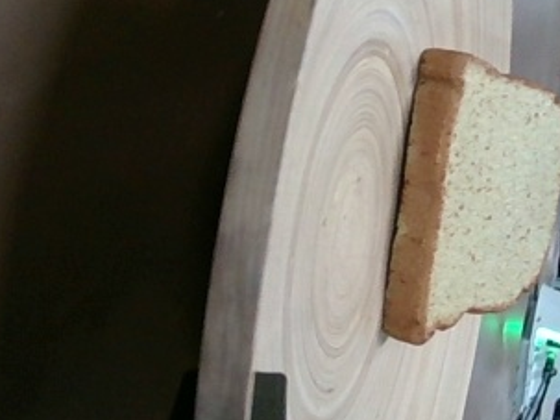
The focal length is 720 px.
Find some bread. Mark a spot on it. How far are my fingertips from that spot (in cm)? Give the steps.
Where the fingertips would meet: pixel (232, 414), depth ≈ 16.4 cm
Bread: pixel (486, 135), depth ≈ 27.8 cm
Forward = object depth − fingertip depth = 27.8 − 16.4 = 11.4 cm
Right of the fingertips ≈ 9.1 cm
Down from the fingertips ≈ -6.5 cm
Distance = √(forward² + right² + down²) = √(11.4² + 9.1² + (-6.5)²) = 16.0 cm
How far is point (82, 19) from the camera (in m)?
0.13
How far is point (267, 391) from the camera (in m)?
0.15
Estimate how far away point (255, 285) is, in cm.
10.4
